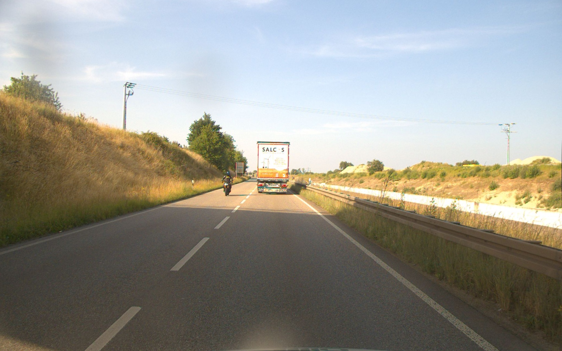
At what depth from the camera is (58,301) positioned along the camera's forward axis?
5.72 m

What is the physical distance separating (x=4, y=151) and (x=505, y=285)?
20466 millimetres

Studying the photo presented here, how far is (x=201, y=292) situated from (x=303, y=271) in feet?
6.75

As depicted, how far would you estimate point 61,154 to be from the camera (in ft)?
83.2

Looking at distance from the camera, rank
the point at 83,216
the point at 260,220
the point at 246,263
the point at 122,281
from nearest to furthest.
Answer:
the point at 122,281
the point at 246,263
the point at 83,216
the point at 260,220

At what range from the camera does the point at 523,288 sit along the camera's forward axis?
234 inches

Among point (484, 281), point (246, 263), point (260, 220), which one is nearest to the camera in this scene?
point (484, 281)

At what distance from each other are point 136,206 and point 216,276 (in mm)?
13557

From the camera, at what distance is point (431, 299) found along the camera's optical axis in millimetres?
5983

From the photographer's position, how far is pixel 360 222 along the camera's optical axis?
45.4ft

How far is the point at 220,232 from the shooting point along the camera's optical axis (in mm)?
12739

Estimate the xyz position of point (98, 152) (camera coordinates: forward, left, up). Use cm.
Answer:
(3280, 1296, 133)

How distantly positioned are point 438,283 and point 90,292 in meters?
4.87

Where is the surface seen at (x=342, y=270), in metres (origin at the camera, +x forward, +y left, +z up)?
(7.68, -0.92, -1.52)

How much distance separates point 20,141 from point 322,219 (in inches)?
612

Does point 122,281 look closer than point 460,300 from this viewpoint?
No

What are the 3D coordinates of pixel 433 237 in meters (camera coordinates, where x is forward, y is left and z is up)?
(8.52, -2.66, -1.12)

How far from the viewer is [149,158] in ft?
153

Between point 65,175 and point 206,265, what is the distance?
16.2m

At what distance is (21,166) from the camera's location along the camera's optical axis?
699 inches

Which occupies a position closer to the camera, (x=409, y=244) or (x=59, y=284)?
(x=59, y=284)

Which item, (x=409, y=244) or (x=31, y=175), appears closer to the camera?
(x=409, y=244)

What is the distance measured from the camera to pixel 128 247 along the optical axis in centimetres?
996
